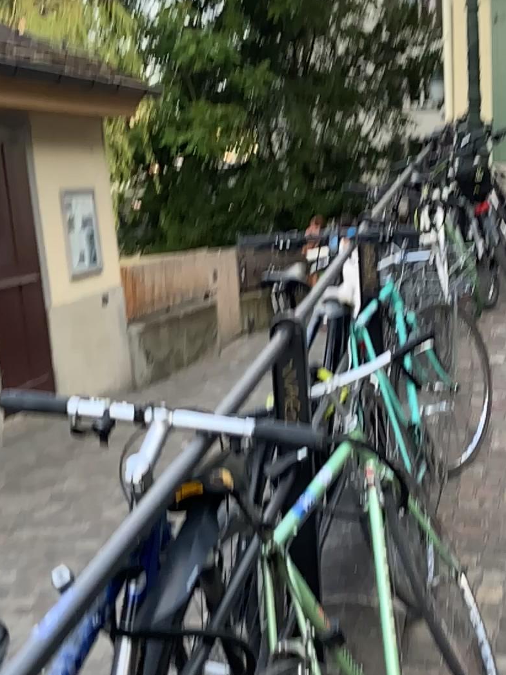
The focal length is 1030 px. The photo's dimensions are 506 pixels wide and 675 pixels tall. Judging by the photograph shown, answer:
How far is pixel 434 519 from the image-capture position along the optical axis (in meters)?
3.56

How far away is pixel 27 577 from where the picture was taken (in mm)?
4480

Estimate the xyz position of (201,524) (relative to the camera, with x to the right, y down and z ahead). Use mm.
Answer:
(-89, 327, 1811)

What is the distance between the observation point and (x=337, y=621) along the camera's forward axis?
282 centimetres

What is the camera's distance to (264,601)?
6.93ft

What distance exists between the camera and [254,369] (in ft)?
6.65

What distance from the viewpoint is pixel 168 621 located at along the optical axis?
5.55 feet

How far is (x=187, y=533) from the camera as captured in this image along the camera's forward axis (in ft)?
5.80

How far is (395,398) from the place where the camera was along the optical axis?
3.31 m

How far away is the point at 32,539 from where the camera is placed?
198 inches
